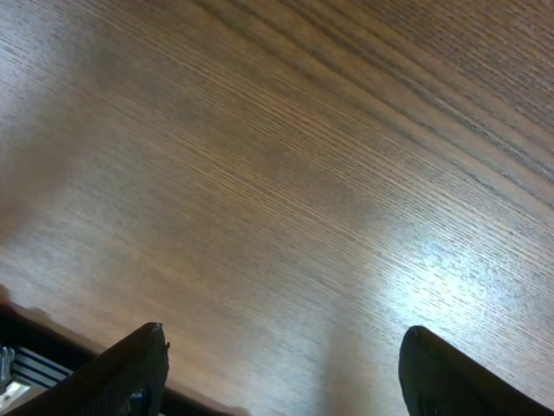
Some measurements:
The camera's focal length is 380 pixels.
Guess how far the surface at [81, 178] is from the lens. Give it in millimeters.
Depth: 251 mm.
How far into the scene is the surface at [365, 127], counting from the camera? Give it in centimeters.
Roughly 19 cm.
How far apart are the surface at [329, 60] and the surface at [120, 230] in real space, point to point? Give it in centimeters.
roughly 18 cm
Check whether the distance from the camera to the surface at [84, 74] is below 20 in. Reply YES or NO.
YES
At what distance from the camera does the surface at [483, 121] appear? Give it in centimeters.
The camera is 18 cm from the surface at [483, 121].
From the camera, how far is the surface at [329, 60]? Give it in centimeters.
I'd estimate 18 cm.
